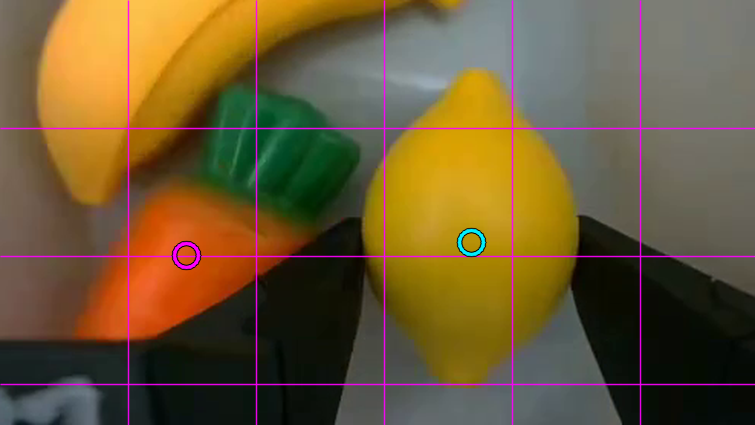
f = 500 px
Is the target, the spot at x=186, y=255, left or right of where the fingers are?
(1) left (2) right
(1)

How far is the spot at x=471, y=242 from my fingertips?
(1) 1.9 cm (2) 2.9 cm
(2)

